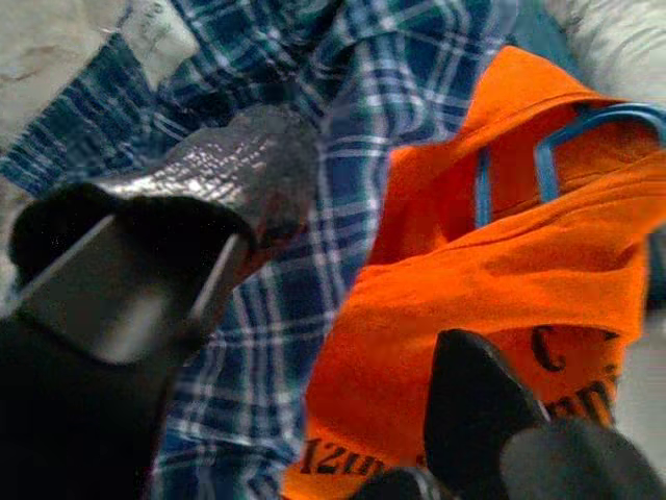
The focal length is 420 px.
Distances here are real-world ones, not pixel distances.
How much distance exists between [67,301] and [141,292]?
10mm

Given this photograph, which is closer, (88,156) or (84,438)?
(84,438)

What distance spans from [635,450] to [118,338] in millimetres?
90

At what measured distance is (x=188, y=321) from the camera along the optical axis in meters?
0.06

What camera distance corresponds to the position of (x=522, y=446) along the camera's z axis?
0.07 m

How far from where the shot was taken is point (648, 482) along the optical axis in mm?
67

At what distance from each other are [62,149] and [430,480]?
10.11 inches

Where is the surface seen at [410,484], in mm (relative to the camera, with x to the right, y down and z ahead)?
(12, 38, 66)

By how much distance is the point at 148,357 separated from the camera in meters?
0.06

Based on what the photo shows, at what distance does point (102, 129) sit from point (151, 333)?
0.20 metres

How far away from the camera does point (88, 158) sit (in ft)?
0.77

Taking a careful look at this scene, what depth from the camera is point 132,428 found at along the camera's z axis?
53 mm

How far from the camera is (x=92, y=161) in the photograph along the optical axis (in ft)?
0.74

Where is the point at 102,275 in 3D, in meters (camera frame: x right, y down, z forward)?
(-0.034, 0.005, 0.062)

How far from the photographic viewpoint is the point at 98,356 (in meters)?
0.05

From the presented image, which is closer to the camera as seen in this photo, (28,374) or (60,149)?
(28,374)

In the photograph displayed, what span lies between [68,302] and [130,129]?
0.578 feet

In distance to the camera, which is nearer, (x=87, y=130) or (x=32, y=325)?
(x=32, y=325)

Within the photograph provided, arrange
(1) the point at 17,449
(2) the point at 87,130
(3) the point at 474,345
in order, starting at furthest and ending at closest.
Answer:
(2) the point at 87,130 → (3) the point at 474,345 → (1) the point at 17,449

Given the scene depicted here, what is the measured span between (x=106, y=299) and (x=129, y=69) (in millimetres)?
168

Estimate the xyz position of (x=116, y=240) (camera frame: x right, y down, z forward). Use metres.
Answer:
(-0.034, -0.001, 0.065)

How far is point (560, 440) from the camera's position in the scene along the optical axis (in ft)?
0.24

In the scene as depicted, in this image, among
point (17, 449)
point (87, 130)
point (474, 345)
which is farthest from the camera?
point (87, 130)
